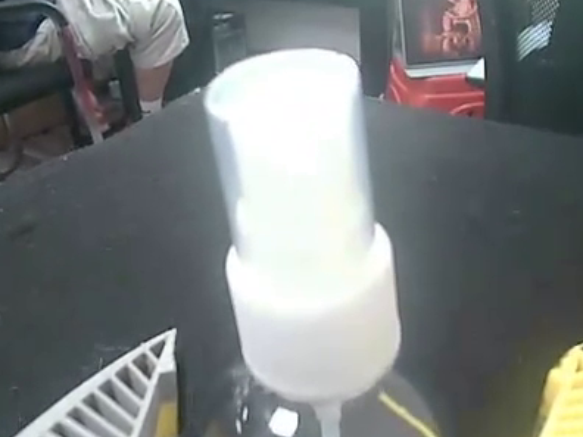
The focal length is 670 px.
the small screen at 443,15 camera distance = 1571 mm
which farther the point at 479,150 or the point at 489,361 = The point at 479,150
the point at 386,430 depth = 97 mm
point-to-point distance the small screen at 443,15–the point at 77,186 = 1339 mm
depth order the point at 529,68 vs the point at 41,290 - farther = The point at 529,68
closer: the point at 77,186 or the point at 349,184 = The point at 349,184
